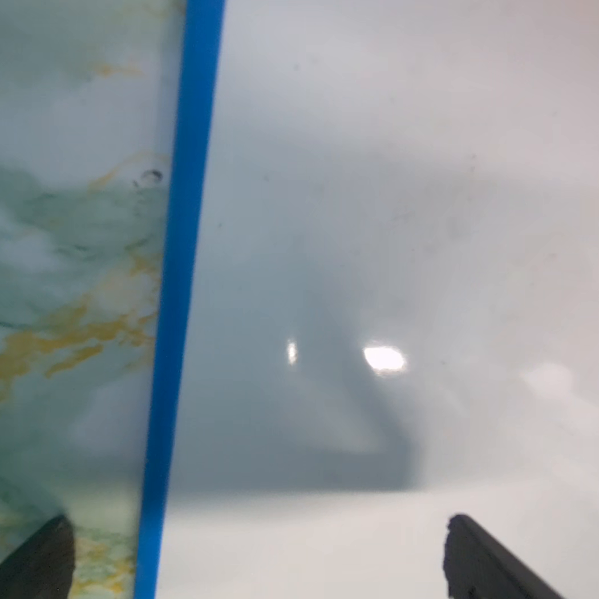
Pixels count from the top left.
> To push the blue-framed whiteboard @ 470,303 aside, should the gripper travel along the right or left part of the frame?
right
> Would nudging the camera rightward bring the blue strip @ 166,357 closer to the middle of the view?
no
